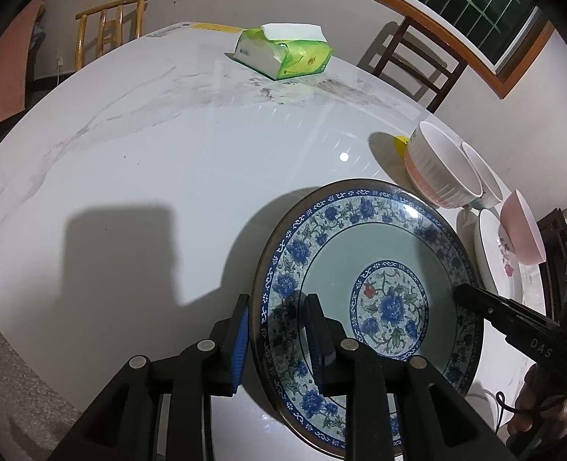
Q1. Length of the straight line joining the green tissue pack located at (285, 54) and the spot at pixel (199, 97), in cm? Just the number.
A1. 13.3

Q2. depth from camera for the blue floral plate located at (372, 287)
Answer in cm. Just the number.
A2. 15.1

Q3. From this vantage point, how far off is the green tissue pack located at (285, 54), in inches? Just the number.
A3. 9.7

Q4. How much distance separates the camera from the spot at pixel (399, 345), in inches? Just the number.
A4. 5.3

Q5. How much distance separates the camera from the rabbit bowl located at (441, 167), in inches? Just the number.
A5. 7.4

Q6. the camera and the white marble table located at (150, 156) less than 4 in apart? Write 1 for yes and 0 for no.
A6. 0

